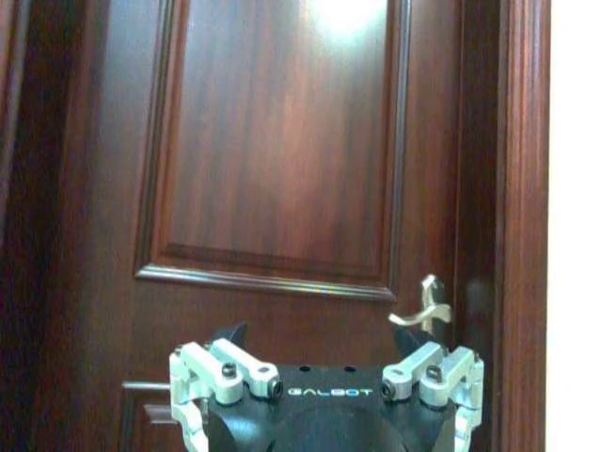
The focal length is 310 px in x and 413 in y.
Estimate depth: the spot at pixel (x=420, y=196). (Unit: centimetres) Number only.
57
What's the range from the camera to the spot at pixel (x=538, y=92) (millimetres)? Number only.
488
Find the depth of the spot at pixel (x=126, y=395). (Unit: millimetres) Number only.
457
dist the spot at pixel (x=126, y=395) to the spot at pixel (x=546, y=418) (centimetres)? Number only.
65
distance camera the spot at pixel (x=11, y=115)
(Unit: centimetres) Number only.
37
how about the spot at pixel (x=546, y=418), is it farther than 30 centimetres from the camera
yes
